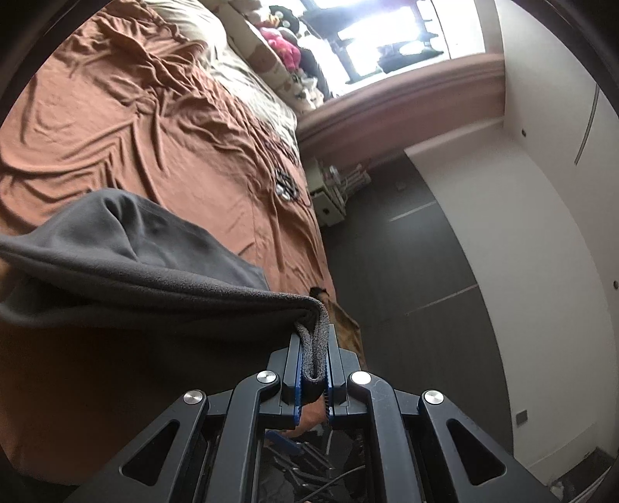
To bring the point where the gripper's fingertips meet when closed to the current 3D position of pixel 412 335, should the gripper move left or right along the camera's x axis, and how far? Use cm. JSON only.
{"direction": "right", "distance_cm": 66.4}

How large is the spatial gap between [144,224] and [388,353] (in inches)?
60.35

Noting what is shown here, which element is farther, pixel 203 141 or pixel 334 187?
pixel 334 187

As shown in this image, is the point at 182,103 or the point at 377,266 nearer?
the point at 182,103

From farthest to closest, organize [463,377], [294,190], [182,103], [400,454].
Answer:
[463,377] → [294,190] → [182,103] → [400,454]

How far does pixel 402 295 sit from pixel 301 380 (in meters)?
1.57

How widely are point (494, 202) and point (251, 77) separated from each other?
5.926ft

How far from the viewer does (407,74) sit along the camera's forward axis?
42.76 inches

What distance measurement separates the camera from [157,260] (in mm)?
277

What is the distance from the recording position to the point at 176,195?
1.228 ft

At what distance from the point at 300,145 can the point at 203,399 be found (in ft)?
5.73

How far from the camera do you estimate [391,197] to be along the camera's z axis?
1764mm

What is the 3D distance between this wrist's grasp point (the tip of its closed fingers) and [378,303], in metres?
1.55

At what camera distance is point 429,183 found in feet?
5.35

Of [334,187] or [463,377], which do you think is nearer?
[463,377]

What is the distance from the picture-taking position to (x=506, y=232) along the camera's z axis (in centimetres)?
125.8

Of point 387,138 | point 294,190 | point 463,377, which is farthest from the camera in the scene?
point 387,138

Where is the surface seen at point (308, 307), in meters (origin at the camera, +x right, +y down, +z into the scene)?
(-0.001, 0.019, 0.113)

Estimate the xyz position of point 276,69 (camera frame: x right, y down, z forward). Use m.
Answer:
(-0.216, -1.245, 1.105)

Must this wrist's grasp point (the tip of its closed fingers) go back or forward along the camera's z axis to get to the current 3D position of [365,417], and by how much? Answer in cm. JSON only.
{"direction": "back", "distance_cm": 6.6}

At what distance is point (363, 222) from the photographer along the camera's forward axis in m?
1.83

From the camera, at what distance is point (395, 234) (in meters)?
1.67

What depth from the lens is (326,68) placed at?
1.51m

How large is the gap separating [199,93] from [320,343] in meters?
0.67

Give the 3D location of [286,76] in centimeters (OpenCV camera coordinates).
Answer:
(-15.9, -122.5, 116.6)

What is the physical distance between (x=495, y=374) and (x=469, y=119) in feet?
6.35

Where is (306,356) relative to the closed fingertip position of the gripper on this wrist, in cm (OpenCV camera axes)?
(-0.1, 0.2, -3.6)
